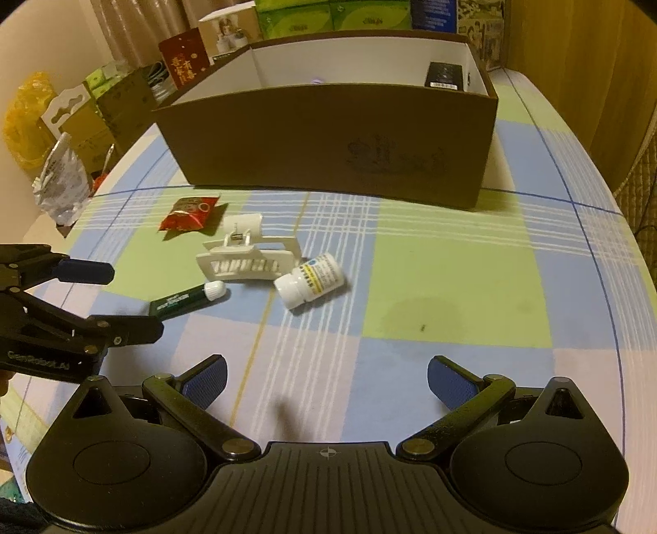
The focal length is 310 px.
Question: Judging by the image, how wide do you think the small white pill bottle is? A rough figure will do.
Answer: It's about 26 millimetres across.

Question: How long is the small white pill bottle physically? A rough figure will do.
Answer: 47 millimetres.

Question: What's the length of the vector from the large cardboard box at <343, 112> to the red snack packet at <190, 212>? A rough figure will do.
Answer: My estimate is 181 millimetres.

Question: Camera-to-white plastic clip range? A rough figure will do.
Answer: Roughly 228 millimetres from the viewpoint.

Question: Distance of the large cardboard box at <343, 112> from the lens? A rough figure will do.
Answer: 217 millimetres from the camera.

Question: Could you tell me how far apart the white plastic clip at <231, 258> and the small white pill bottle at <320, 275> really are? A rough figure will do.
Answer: Roughly 71 millimetres.

